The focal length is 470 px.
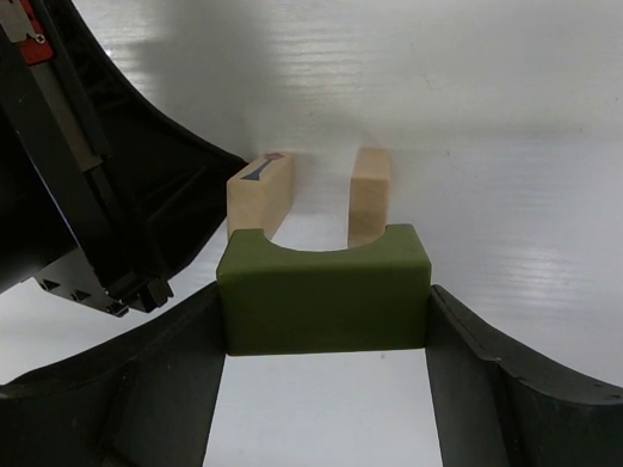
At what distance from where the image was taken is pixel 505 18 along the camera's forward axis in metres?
0.197

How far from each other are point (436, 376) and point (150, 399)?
0.237ft

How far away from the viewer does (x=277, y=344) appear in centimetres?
13.8

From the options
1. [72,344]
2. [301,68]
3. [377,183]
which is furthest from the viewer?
[72,344]

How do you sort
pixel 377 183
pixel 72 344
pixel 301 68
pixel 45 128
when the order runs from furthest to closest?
pixel 72 344, pixel 301 68, pixel 377 183, pixel 45 128

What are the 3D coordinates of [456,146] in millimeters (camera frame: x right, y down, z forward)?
(69, -41, 218)

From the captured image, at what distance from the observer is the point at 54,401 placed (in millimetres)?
61

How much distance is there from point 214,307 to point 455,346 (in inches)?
2.54

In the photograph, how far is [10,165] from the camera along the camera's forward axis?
0.125 m

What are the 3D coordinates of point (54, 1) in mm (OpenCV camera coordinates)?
(-69, -63, 131)

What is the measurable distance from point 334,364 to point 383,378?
0.029m

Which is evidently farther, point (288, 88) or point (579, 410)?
point (288, 88)

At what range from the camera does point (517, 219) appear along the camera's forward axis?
0.225 metres

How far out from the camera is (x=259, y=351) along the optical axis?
13.9cm

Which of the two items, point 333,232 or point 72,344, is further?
point 72,344

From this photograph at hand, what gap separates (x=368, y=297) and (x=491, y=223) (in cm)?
12.4

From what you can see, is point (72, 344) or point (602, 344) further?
point (72, 344)

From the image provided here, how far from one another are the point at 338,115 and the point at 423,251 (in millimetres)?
108

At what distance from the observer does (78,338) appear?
0.933 feet

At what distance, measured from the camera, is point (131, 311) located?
27.2cm

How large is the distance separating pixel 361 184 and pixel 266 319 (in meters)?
0.064

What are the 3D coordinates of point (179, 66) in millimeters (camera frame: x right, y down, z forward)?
(-61, -78, 223)

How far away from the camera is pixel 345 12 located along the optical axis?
8.08 inches
